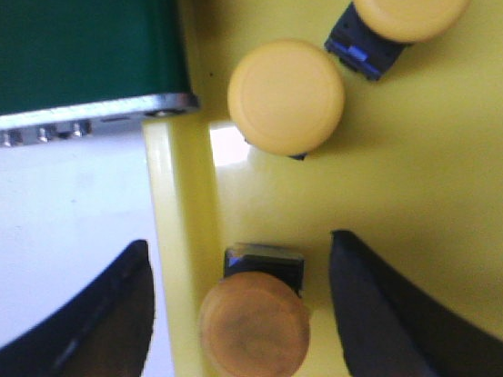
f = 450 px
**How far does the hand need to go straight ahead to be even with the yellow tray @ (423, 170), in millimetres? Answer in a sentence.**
Counting only the direction the gripper points, the yellow tray @ (423, 170) is ahead of the jaw tips by 102 millimetres.

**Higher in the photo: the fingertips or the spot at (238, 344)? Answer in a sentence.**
The fingertips are higher in the photo.

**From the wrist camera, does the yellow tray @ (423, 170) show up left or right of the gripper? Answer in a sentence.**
Compared with the jaws, the yellow tray @ (423, 170) is off to the right.

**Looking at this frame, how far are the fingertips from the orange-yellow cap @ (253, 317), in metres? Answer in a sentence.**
Measured at the fingertips, my distance to the orange-yellow cap @ (253, 317) is 0.043 metres.

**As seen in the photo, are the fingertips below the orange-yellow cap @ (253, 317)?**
No.

